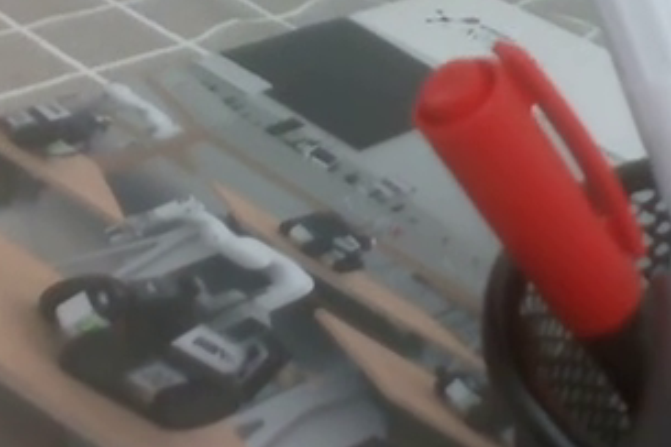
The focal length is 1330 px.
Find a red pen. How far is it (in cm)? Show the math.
Pixel: (566, 230)
Opposite edges: (508, 255), (616, 179)
Size in pixels = sqrt((616 - 508)**2 + (255 - 179)**2) = 132 px
Actual size ~ 1.7 cm
Depth = focal length * actual size / size in pixels = 1330 * 1.7 / 132 = 17.1 cm
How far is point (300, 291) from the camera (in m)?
0.300
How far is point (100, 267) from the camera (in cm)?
30.4
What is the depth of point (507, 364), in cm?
15.9
